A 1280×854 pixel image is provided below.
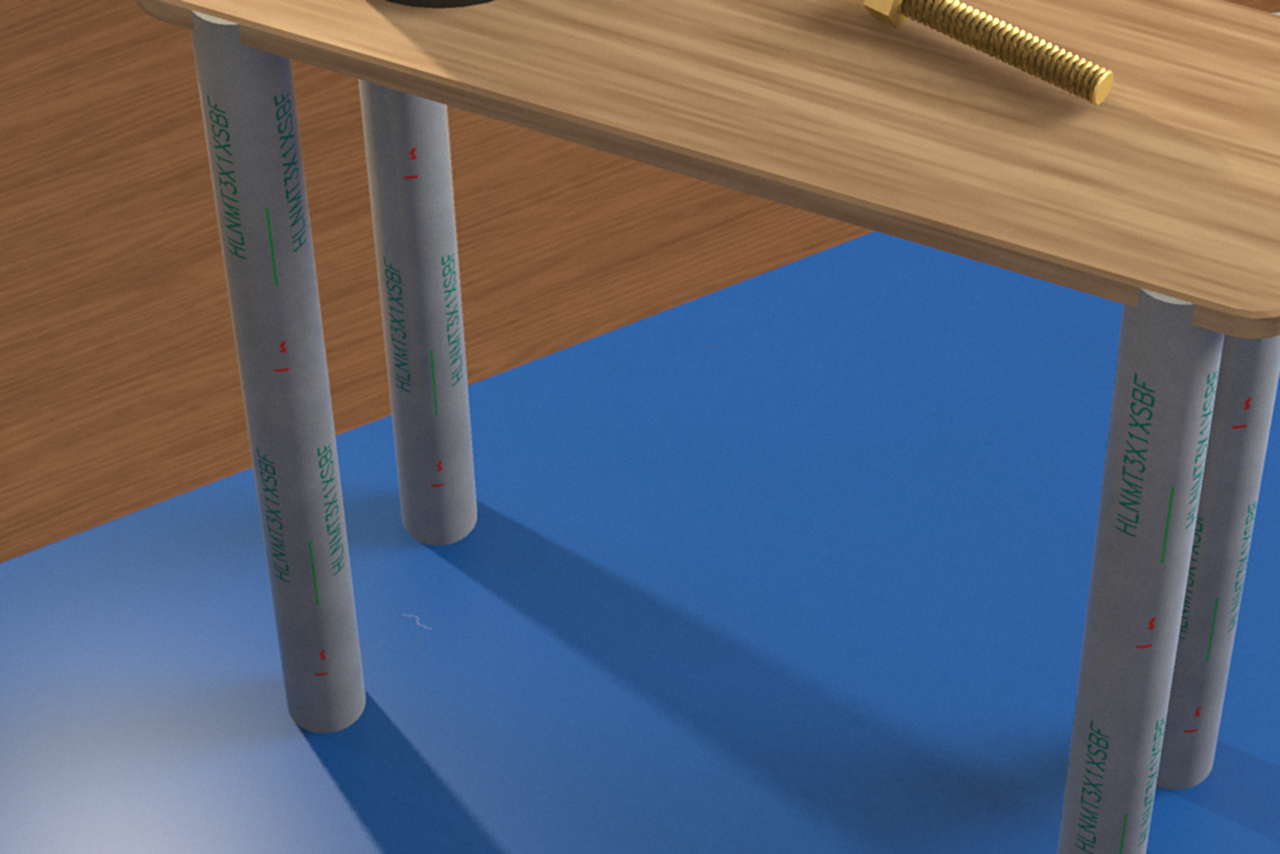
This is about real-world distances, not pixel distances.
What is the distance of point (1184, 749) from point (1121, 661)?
0.460 feet

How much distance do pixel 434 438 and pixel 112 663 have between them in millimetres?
108

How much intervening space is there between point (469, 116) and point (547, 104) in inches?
63.85

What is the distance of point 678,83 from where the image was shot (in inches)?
30.80

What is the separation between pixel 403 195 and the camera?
3.047 feet

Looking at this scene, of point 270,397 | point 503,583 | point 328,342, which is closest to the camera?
point 270,397

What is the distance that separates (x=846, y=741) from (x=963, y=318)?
159mm

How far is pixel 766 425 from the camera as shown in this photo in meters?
1.059

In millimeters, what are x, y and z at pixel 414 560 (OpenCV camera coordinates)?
(-63, 37, 1028)

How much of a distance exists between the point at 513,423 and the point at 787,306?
9.2 centimetres

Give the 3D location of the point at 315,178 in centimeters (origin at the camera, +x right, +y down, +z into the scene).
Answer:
(-20.7, -15.8, 235.7)

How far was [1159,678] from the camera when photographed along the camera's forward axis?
83.4cm

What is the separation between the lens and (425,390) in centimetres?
98.3

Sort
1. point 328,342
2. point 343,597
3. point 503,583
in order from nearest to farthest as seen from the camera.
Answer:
point 343,597 → point 503,583 → point 328,342

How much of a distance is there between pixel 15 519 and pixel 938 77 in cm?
146.0

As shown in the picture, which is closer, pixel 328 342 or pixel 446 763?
pixel 446 763

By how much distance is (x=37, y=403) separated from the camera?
7.324 feet

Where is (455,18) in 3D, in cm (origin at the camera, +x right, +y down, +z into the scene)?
(-4.0, -8.8, 79.7)

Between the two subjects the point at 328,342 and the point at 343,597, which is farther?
the point at 328,342

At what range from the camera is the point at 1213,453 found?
0.873 metres

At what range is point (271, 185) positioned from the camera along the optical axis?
2.743 ft

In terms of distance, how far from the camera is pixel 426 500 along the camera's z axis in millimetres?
1018
